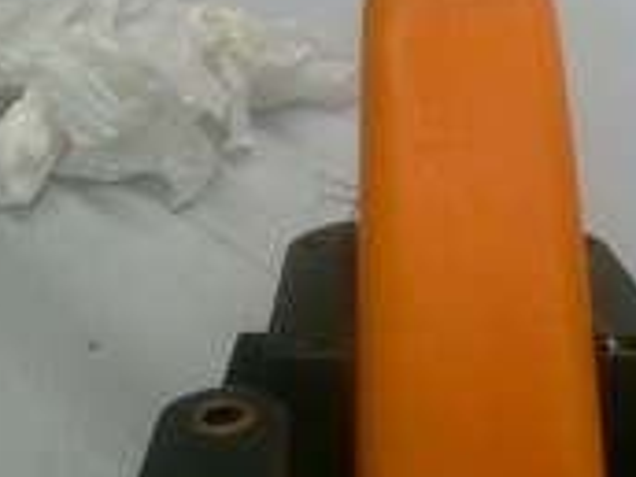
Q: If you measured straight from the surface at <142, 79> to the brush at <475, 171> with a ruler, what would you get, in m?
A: 0.185 meters
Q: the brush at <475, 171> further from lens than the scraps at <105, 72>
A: no
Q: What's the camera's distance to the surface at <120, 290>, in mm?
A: 232 millimeters
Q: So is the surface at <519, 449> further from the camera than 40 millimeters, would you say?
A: yes
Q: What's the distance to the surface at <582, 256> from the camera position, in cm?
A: 8.0 centimeters
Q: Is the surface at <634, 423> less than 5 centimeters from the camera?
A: no
